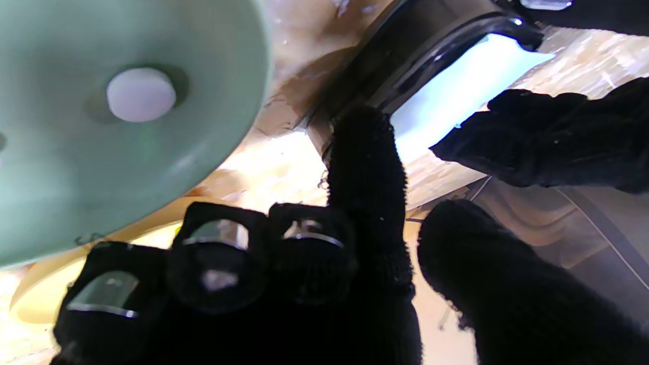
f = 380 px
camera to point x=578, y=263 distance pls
69.1 cm from the camera.
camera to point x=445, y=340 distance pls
52.2 cm from the camera.
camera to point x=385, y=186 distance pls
9.6 cm from the camera.
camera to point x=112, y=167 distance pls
9.2 cm from the camera.
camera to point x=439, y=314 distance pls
53.8 cm from the camera.
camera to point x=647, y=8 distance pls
10.7 cm from the camera.
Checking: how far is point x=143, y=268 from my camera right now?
It's about 6.2 cm away.
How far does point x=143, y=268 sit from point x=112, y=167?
My estimate is 4.2 cm.
